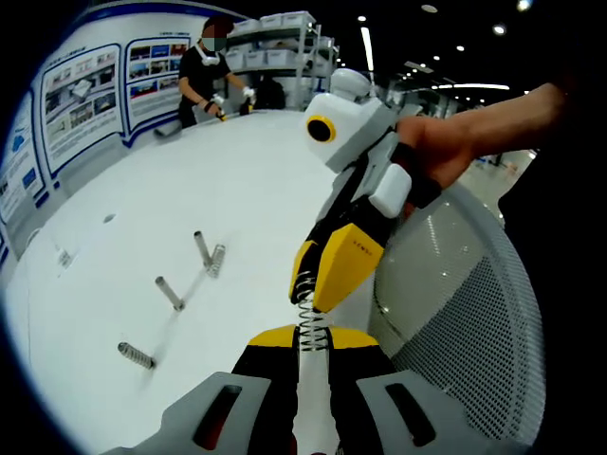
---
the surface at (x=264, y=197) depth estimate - 40.8 centimeters.
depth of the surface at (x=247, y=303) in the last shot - 23.0 centimeters.
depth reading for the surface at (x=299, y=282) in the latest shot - 12.9 centimeters.
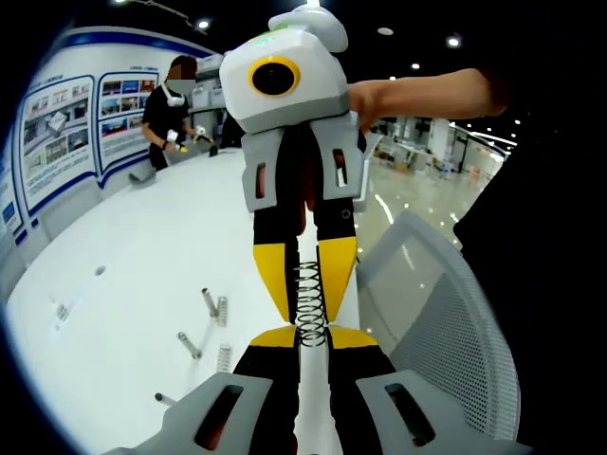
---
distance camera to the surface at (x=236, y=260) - 40.0 centimeters.
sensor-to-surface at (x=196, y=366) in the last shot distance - 20.0 centimeters.
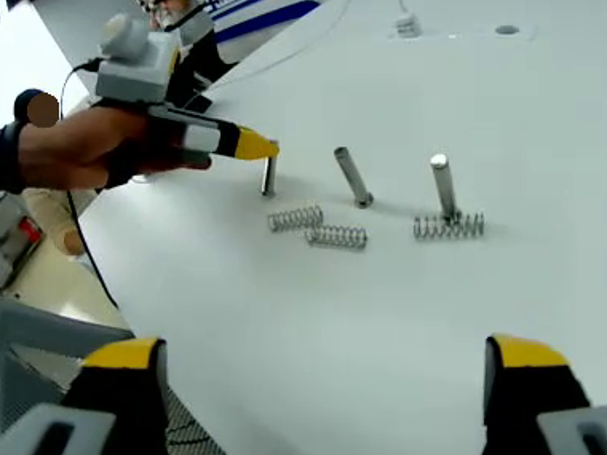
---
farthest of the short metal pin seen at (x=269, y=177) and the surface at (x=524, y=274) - The short metal pin seen at (x=269, y=177).
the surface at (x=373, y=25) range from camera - 59.3 centimeters.
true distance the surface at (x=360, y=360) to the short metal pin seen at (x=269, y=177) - 20.8 centimeters.
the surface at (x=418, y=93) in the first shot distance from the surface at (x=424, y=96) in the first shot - 19.9 centimeters.
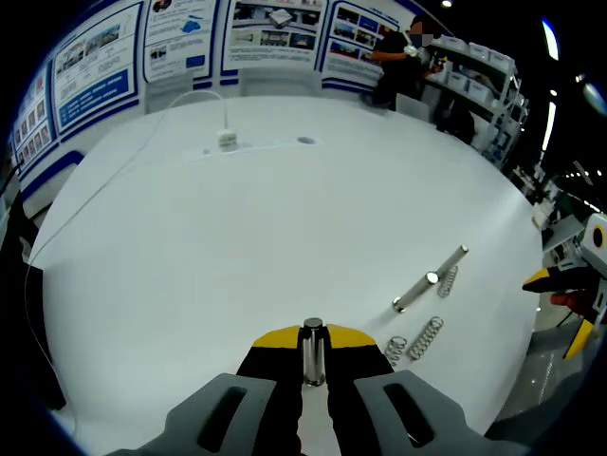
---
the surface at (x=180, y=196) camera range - 24.1 centimeters.
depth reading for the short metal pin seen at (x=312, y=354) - 11.4 centimeters.
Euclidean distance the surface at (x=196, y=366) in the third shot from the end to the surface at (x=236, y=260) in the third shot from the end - 23.5 centimeters.
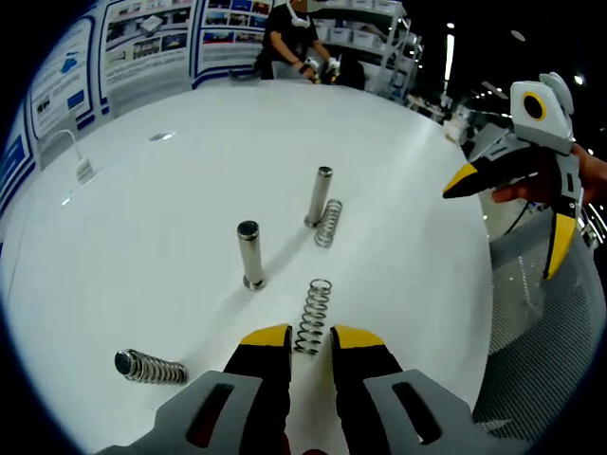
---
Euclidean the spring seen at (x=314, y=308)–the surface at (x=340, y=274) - 3.7 centimeters.
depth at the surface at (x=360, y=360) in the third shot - 20.2 centimeters.
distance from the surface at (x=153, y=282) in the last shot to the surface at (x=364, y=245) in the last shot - 18.6 centimeters.
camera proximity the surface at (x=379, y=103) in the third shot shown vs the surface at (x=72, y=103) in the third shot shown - The surface at (x=379, y=103) in the third shot shown.
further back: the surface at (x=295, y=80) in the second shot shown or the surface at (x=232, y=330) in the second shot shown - The surface at (x=232, y=330) in the second shot shown.
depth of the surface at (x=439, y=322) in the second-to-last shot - 17.1 centimeters.
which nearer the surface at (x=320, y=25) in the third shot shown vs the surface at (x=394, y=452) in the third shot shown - The surface at (x=394, y=452) in the third shot shown.
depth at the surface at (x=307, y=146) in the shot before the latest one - 39.3 centimeters.
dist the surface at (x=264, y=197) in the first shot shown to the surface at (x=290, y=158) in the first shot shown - 24.0 centimeters.
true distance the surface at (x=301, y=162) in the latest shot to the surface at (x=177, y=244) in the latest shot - 18.8 centimeters.
